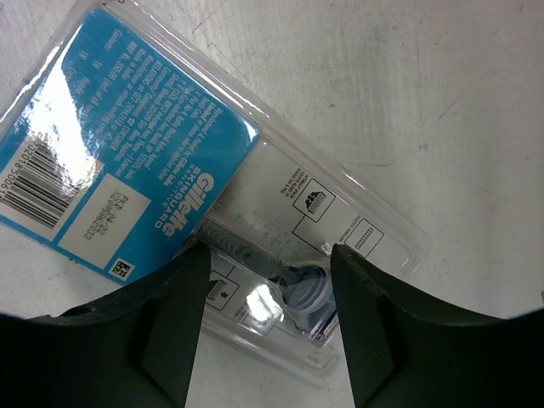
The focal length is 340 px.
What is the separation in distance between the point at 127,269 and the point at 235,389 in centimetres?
9.5

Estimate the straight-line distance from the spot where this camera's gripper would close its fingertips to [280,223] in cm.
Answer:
1.6

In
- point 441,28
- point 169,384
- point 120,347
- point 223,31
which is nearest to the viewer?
point 120,347

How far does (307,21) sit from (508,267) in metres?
0.183

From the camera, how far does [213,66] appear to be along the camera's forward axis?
0.139 metres

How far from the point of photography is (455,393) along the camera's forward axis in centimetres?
5.2

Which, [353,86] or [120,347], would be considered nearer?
[120,347]

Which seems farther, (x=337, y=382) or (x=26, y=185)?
(x=337, y=382)

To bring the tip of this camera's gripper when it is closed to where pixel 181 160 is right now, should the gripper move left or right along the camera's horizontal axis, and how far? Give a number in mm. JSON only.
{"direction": "left", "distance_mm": 30}

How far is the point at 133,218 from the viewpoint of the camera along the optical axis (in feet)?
0.408

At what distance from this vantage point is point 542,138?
185 millimetres

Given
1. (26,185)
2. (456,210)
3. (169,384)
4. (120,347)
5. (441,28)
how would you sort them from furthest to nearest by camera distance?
(456,210), (441,28), (26,185), (169,384), (120,347)

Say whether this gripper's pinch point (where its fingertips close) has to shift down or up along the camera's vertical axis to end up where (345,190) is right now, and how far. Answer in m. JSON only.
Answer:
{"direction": "up", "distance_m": 0.025}

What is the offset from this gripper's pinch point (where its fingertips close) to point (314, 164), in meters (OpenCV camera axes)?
(0.024, -0.037, 0.009)

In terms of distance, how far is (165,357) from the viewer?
88 millimetres

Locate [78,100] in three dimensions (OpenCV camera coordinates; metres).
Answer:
(-0.065, -0.034, 0.112)

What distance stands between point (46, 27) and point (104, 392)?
129 mm

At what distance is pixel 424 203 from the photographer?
17.7cm

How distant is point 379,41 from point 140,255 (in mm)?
139

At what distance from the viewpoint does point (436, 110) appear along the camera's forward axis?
16.6 cm

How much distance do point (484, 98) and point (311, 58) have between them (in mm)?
96

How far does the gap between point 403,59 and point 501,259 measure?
0.439 feet

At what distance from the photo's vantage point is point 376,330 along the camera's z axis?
8.0cm

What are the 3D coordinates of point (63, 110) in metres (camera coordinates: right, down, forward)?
(-0.070, -0.031, 0.111)

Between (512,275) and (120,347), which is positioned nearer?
(120,347)

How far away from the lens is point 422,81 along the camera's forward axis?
0.161 metres

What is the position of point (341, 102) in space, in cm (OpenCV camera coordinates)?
(3.3, -4.6, 15.5)
